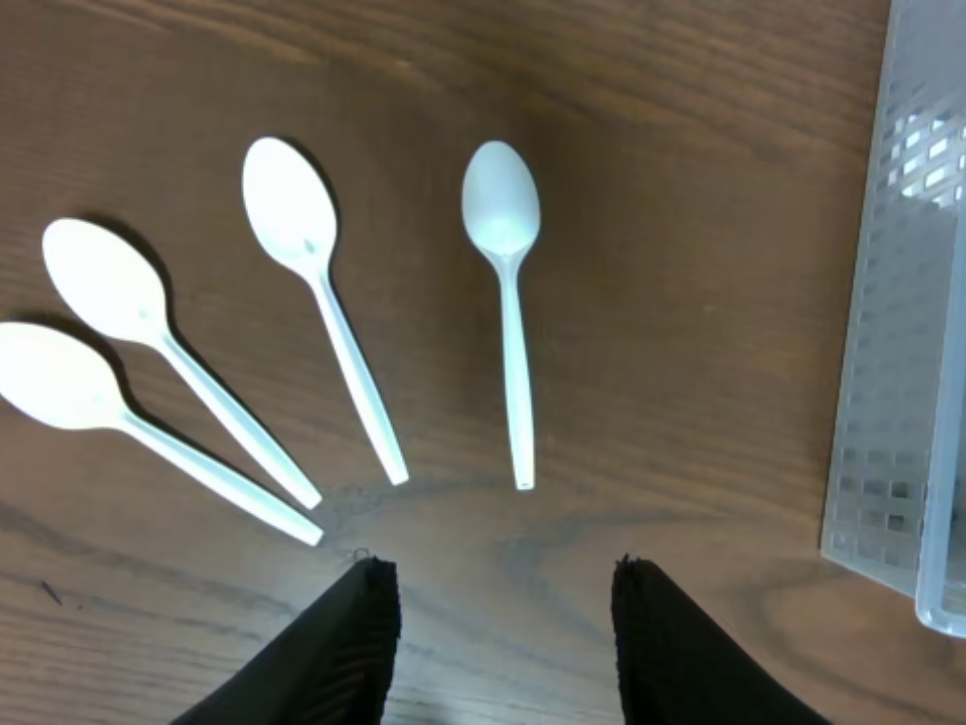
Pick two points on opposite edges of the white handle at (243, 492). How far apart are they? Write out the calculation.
Actual size ≈ 10.2 cm
Endpoints: (122, 420), (319, 538)
Size in the image = sqrt((319 - 122)^2 + (538 - 420)^2) = 230 px
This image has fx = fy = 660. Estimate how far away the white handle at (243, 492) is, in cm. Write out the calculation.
Distance from the camera = focal length * actual size / size in the image = 660 * 10.2 / 230 = 29.3 cm
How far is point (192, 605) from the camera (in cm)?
28.8
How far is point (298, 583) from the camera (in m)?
0.293
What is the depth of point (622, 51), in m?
0.335
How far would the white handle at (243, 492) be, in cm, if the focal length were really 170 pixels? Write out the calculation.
Distance from the camera = focal length * actual size / size in the image = 170 * 10.2 / 230 = 7.5 cm
